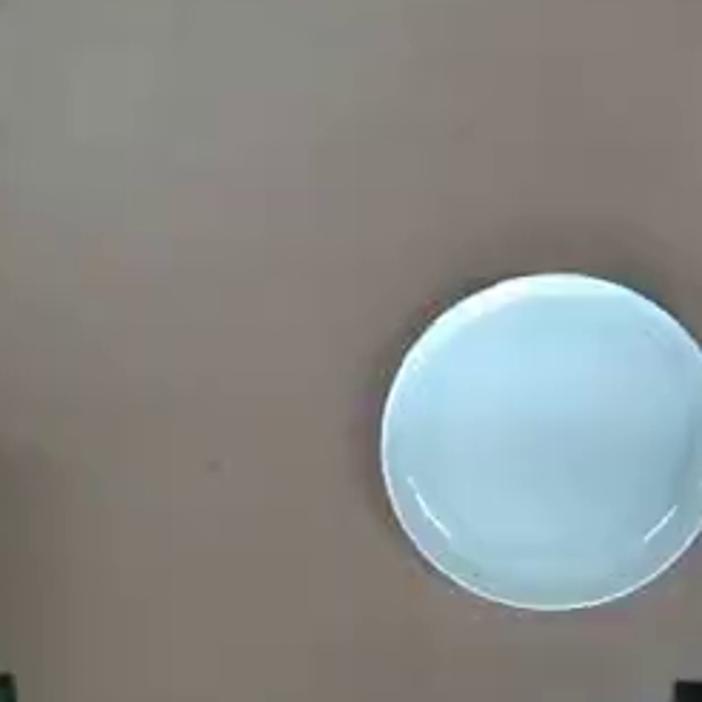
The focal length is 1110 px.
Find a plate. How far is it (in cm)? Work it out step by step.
Location: (555, 429)
Edges: (553, 275), (553, 609)
Size in the image = 609 - 275 = 334 px
Actual size: about 18.4 cm
Distance from the camera = focal length * actual size / size in the image = 1110 * 18.4 / 334 = 61.1 cm
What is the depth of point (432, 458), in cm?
60.2
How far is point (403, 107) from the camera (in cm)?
58.4
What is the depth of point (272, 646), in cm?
63.1
